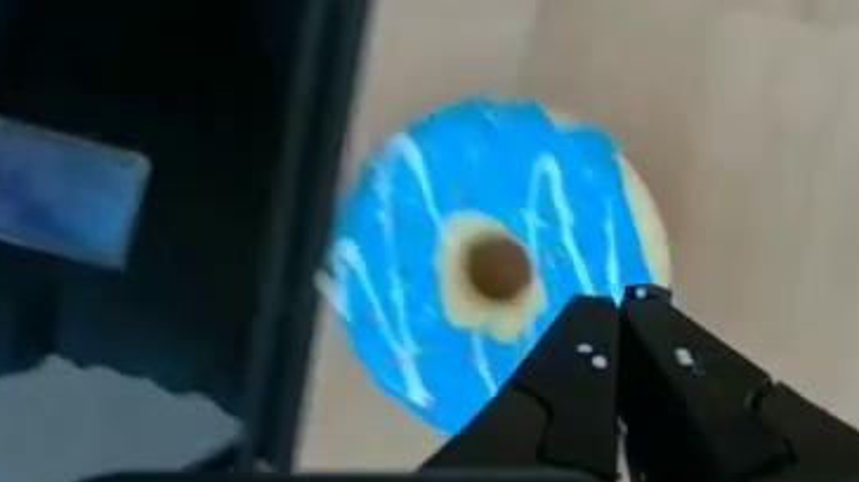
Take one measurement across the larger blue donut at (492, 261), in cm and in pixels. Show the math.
Physical span: about 7.9 cm
Edge pixels: (349, 339), (614, 145)
Apparent span = sqrt((614 - 349)^2 + (339 - 145)^2) = 328 px
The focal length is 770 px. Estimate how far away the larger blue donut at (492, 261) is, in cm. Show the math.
Depth = focal length * physical span / apparent span = 770 * 7.9 / 328 = 18.5 cm
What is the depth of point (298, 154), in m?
0.21
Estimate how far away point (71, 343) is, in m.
0.49
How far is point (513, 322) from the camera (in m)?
0.18
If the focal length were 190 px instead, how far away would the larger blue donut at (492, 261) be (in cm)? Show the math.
Depth = focal length * physical span / apparent span = 190 * 7.9 / 328 = 4.6 cm
